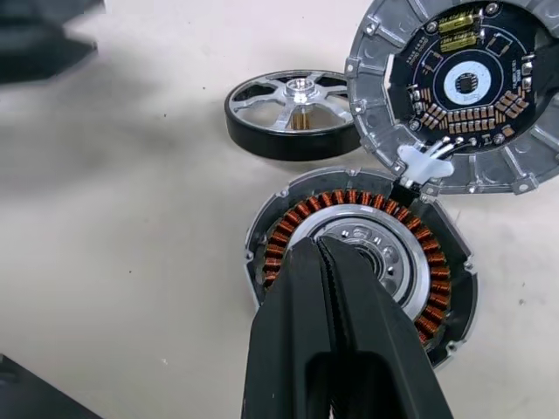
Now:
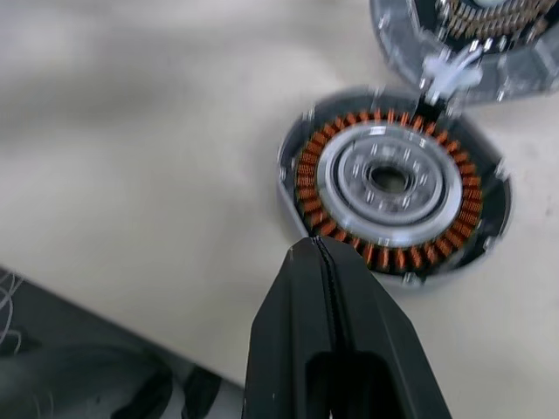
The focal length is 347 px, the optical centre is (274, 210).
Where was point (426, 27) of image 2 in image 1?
[401, 116]
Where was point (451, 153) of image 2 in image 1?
[422, 239]
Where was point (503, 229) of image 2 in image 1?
[468, 329]
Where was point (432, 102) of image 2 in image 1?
[407, 185]
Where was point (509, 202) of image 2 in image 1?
[476, 298]
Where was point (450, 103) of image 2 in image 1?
[424, 188]
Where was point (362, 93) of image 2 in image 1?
[338, 170]
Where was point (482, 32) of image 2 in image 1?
[455, 126]
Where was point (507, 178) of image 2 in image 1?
[476, 273]
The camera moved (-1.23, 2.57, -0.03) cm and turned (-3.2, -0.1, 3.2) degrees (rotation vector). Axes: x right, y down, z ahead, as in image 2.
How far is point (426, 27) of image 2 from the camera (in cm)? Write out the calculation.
In image 1: (401, 116)
Lens distortion: small
With the camera's turn undone = (401, 116) rotated by (3.2, 0.1, -3.2) degrees = (398, 88)
Disparity in y = 88 - 27 = 61 px
Pixels from centre = 88 - 210 = -122 px
Depth = (focal length · move down - pixels from centre · move ahead) / disparity = (347 · 2.57 - (-122) · (-0.03)) / 61 = (891.79 - 3.66) / 61 = 888.13 / 61 = 14.6 cm
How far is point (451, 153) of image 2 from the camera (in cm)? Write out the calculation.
In image 1: (422, 239)
Lens distortion: small
With the camera's turn undone = (422, 239) rotated by (3.2, 0.1, -3.2) degrees = (423, 211)
Disparity in y = 211 - 153 = 58 px
Pixels from centre = 211 - 210 = 1 px
Depth = (focal length · move down - pixels from centre · move ahead) / disparity = (347 · 2.57 - 1 · (-0.03)) / 58 = (891.79 - (-0.03)) / 58 = 891.82 / 58 = 15.4 cm
